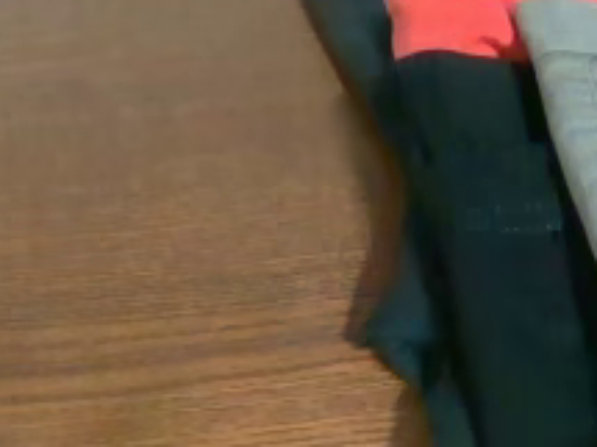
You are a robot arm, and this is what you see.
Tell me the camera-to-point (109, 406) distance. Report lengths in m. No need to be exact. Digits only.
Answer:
0.27
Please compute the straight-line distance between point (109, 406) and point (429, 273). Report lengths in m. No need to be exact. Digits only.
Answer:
0.11
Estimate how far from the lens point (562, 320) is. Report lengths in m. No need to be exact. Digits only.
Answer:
0.27
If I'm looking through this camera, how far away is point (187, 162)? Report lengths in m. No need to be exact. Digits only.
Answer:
0.35
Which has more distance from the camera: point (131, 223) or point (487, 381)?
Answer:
point (131, 223)
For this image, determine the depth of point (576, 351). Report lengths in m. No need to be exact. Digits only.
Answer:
0.27
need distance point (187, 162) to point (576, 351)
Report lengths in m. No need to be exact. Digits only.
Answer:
0.16
